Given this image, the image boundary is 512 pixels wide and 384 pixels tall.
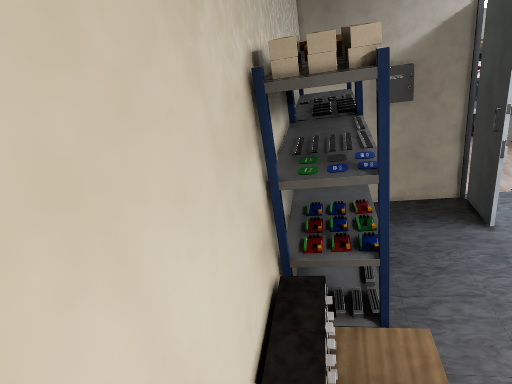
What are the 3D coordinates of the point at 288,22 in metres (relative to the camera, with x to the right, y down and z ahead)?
(0.239, -1.248, 2.518)

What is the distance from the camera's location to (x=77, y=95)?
0.35 meters

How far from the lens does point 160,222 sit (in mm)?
498

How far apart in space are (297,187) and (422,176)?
127.43 inches

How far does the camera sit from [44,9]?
31.7cm

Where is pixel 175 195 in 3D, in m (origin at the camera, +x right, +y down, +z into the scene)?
(-0.130, 0.006, 0.551)

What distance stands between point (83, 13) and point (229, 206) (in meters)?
0.53

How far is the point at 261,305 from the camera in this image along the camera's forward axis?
107.8 centimetres

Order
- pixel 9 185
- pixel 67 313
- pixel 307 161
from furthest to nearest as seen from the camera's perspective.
pixel 307 161 → pixel 67 313 → pixel 9 185

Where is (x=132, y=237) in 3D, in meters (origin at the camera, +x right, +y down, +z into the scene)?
(-0.155, 0.057, 0.428)

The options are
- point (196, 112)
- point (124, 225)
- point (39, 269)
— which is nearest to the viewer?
point (39, 269)

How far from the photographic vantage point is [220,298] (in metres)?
0.72

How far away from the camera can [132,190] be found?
43.5 centimetres

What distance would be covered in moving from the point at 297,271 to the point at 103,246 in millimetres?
1590

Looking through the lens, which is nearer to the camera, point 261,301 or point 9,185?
point 9,185

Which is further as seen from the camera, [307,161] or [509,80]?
[509,80]

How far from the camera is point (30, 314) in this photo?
0.923ft

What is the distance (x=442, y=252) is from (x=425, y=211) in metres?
0.78

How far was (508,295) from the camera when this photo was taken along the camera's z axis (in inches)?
100.90

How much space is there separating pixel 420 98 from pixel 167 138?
12.116 feet

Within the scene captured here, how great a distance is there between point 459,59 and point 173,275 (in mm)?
3845

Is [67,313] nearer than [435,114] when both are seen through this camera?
Yes

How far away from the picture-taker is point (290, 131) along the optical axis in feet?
6.07
